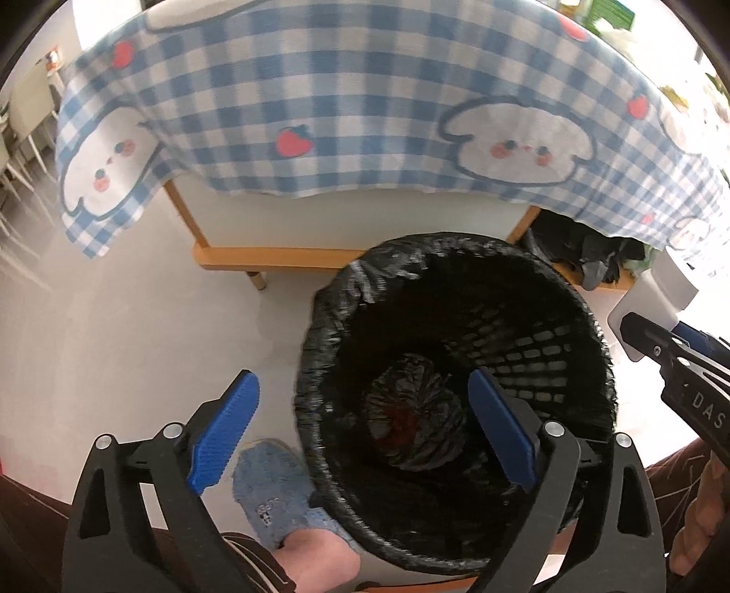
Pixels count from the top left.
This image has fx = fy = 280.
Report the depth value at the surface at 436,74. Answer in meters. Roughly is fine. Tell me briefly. Estimated at 0.11 m.
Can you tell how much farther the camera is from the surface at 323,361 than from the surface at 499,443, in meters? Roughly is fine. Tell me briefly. 0.10 m more distance.
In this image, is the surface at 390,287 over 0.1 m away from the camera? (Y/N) Y
